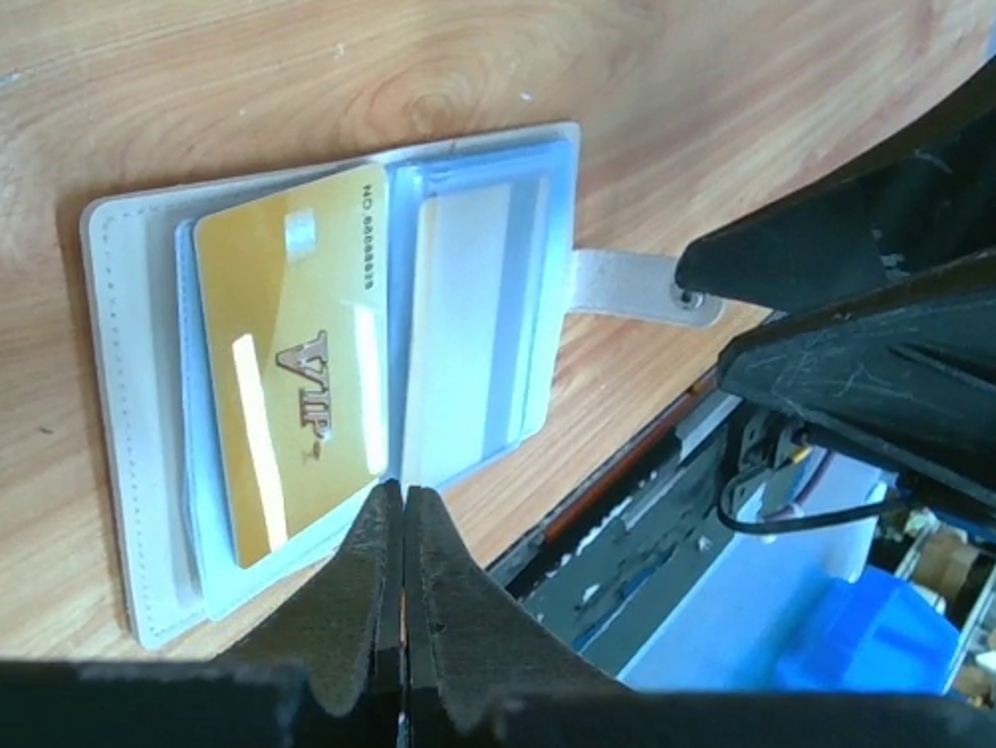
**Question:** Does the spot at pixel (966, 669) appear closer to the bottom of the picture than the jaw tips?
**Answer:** Yes.

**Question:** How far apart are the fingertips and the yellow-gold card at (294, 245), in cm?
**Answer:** Around 6.3 centimetres, I'd say.

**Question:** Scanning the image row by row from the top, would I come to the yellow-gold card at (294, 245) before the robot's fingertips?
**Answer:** Yes.

